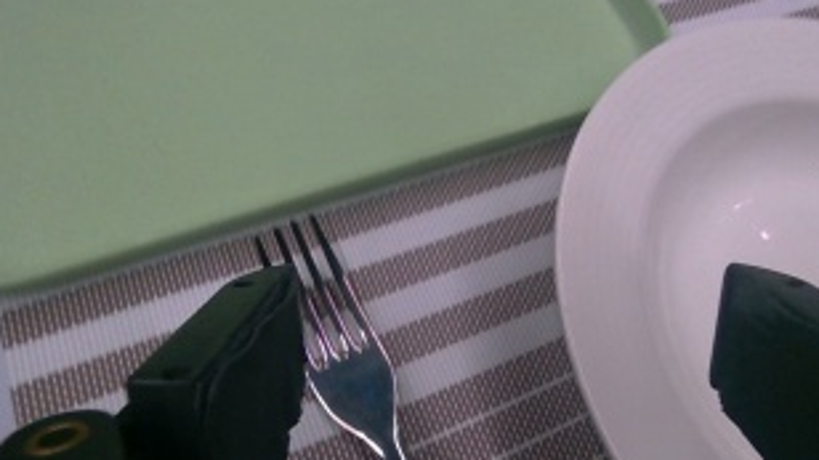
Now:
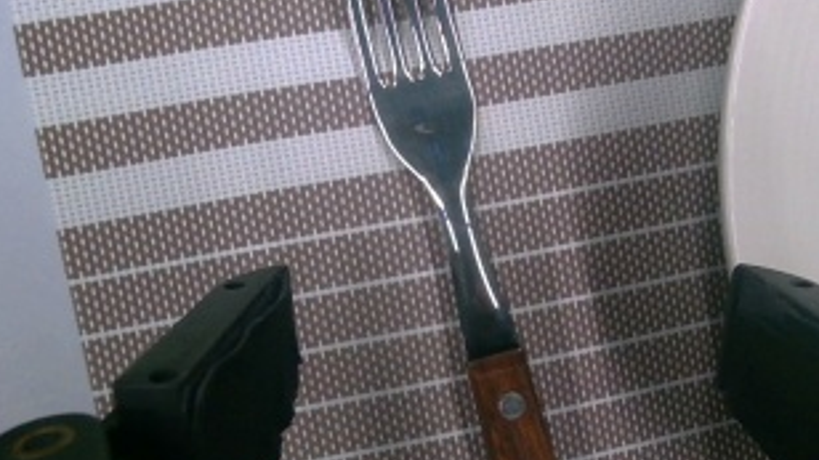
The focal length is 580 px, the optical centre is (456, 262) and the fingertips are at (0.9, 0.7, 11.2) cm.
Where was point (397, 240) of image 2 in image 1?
out of view
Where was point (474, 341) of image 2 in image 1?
out of view
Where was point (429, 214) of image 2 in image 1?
out of view
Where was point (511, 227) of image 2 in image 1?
[441, 457]
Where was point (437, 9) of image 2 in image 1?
[349, 304]
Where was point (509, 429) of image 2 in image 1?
out of view
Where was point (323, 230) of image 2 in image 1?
out of view
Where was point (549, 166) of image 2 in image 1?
[459, 400]
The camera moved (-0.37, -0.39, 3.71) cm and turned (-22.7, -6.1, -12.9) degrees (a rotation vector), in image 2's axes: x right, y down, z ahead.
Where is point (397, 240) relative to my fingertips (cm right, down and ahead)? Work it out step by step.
Match in image 1: out of view, so can't triangulate
Depth by eye ≈ 13.4 cm
Right of the camera = (x - centre x) * depth / focal length = (397 - 456) * 13.4 / 580 = -1.4 cm
Down from the camera = (y - centre y) * depth / focal length = (240 - 262) * 13.4 / 580 = -0.5 cm
From the fingertips = (right, down, depth) - fingertips = (-1.4, -0.5, 13.4) - (0.9, 0.7, 11.2) = (-2.3, -1.2, 2.2) cm
Between the fingers? no
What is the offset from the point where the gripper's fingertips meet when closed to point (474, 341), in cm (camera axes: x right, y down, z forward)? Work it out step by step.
Match in image 1: out of view, so can't triangulate
Depth by eye ≈ 13.2 cm
Right of the camera = (x - centre x) * depth / focal length = (474 - 456) * 13.2 / 580 = 0.4 cm
Down from the camera = (y - centre y) * depth / focal length = (341 - 262) * 13.2 / 580 = 1.8 cm
From the fingertips = (right, down, depth) - fingertips = (0.4, 1.8, 13.2) - (0.9, 0.7, 11.2) = (-0.5, 1.1, 2.0) cm
Between the fingers? no
